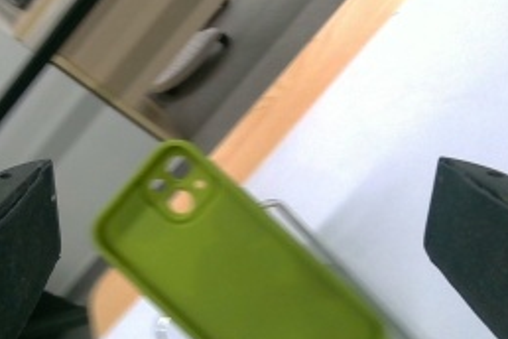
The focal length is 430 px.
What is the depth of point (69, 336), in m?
1.321
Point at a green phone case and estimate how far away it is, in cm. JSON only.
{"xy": [213, 261], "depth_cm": 22.7}
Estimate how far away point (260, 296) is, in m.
0.223
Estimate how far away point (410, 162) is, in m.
0.265
